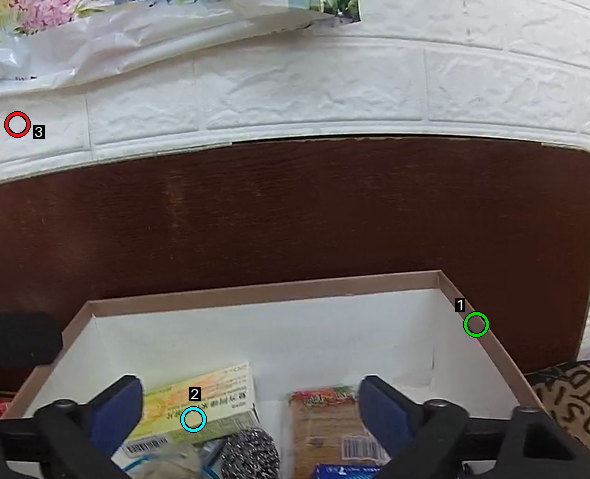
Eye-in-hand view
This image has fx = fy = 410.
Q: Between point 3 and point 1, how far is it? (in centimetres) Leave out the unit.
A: 41.7
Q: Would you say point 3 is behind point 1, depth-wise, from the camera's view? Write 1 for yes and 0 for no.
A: 1
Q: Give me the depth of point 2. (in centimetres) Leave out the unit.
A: 29.4
